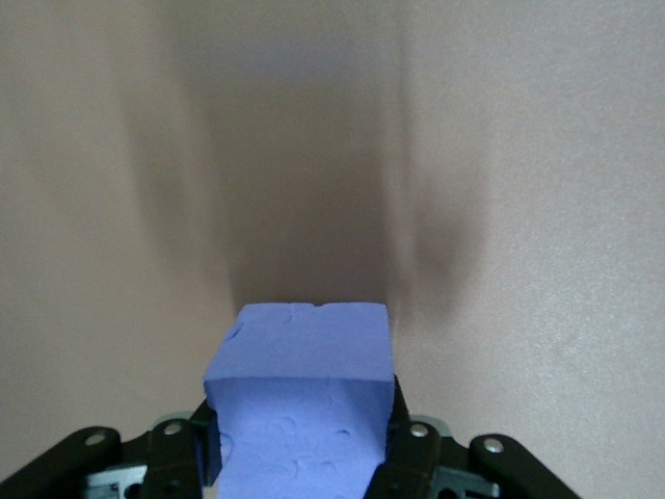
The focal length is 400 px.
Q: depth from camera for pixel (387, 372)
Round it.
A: About 12 cm.
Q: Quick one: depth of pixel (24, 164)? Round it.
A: About 20 cm.
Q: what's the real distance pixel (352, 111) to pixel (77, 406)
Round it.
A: About 24 cm.
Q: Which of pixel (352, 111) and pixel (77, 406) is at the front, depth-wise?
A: Pixel (352, 111).
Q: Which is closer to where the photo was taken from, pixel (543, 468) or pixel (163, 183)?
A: Pixel (543, 468).
